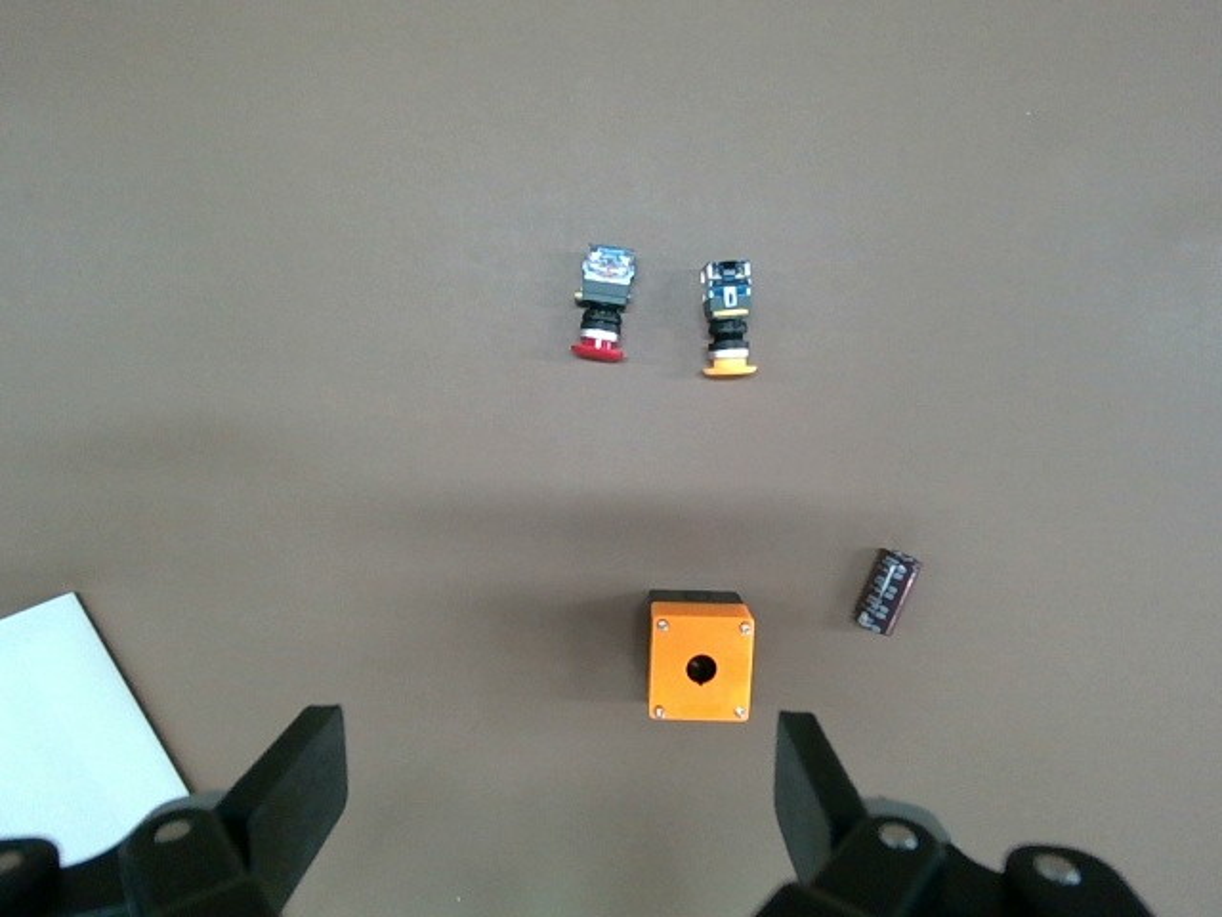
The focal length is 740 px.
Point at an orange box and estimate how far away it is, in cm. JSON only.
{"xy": [701, 631], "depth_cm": 52.3}
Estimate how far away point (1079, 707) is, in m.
0.596
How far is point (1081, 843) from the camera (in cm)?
61.2
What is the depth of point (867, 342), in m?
0.556
